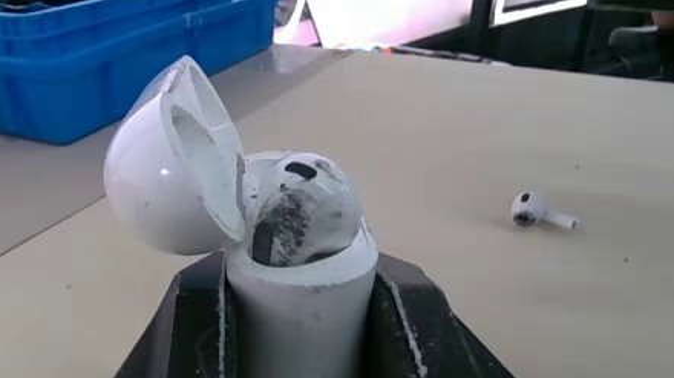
width of the earbud at (307,218), in millimeters? A rough figure will do. 14
How much distance separates the camera from the lid at (173,164), in millimeters? A rough figure will do. 67
From the camera, how far is the earbud at (307,218), in millimeters? A rough figure will do. 73
